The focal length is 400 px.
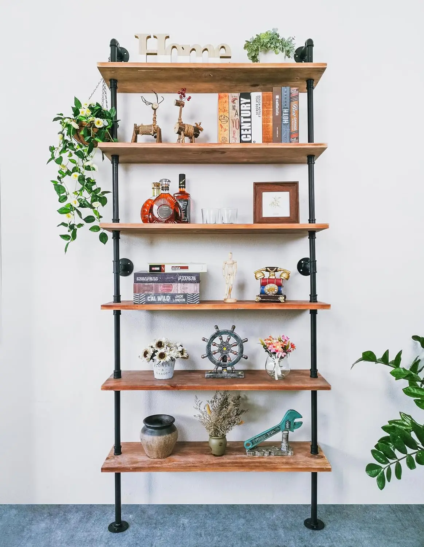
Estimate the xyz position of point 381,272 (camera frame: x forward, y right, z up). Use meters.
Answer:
(1.96, 0.84, 0.01)

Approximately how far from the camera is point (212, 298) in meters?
1.94

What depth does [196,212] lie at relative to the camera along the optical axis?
1949mm

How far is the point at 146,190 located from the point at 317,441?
146 cm

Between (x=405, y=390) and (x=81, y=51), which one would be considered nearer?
(x=405, y=390)

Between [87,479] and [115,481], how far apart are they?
9.5 inches

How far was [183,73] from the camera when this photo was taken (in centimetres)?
173

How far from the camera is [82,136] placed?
177 cm

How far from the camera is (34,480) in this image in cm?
196

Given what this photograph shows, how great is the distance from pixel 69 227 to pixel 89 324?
1.59 ft

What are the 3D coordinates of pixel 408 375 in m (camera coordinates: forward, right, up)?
(1.61, 0.79, -0.41)

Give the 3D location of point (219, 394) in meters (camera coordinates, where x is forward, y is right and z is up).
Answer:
(1.94, 0.04, -0.59)

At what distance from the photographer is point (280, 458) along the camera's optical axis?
5.74 feet

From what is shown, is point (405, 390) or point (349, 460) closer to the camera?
point (405, 390)

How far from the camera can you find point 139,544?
5.51 ft

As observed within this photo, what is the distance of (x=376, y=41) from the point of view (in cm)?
194

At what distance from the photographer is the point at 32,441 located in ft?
6.43

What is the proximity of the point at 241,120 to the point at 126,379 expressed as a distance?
125 cm

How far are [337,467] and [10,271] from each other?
6.14 ft

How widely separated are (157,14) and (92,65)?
0.40 metres
